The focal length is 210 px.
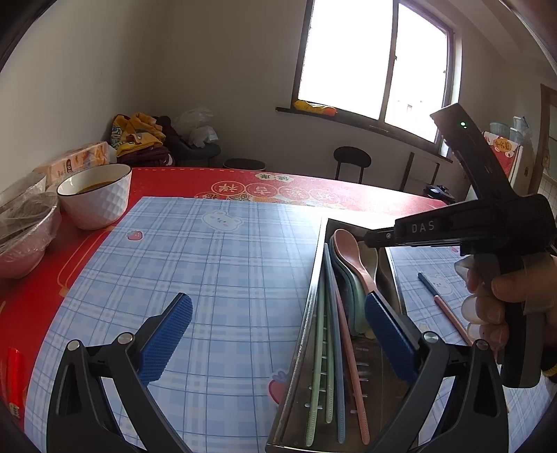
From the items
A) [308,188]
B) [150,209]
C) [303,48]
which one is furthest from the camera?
[303,48]

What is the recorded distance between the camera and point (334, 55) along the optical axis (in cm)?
103.4

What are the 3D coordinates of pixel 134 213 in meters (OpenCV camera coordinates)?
(-0.247, -0.032, 0.312)

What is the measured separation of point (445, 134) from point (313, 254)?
220 mm

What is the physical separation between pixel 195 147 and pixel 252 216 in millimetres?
765

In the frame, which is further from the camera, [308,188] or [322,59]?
[322,59]

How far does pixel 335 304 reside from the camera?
19.5 centimetres

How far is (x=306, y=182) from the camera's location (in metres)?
0.56

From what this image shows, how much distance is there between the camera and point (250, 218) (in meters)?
0.35

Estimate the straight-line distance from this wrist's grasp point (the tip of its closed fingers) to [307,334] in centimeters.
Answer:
4.3

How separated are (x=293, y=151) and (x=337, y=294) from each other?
46.14 inches

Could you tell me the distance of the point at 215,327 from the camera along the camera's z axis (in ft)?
0.57

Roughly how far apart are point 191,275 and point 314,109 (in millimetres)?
1216

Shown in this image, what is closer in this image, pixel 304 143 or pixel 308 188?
pixel 308 188

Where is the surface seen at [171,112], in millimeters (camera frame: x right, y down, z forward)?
(-622, -706, 1011)

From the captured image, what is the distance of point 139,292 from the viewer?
18.5cm

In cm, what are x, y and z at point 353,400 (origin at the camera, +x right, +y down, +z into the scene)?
(6.1, 13.4, 12.4)

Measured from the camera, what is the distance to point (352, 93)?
46.88 inches

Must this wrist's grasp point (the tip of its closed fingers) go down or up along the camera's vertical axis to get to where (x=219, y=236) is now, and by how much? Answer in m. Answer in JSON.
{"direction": "up", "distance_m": 0.029}

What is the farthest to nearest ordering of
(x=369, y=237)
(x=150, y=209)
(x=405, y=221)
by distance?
(x=150, y=209) > (x=369, y=237) > (x=405, y=221)

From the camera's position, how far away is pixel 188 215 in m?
0.33

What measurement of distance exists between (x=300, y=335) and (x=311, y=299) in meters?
0.04

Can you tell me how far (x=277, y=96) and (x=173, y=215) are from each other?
1.07 metres

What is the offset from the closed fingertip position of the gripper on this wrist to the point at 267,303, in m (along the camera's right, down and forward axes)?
(-0.009, 0.037, 0.077)

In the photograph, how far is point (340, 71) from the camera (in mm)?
1102

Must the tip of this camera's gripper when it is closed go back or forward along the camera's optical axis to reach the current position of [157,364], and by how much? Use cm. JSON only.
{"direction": "back", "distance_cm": 6.6}

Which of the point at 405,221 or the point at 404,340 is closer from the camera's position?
the point at 404,340
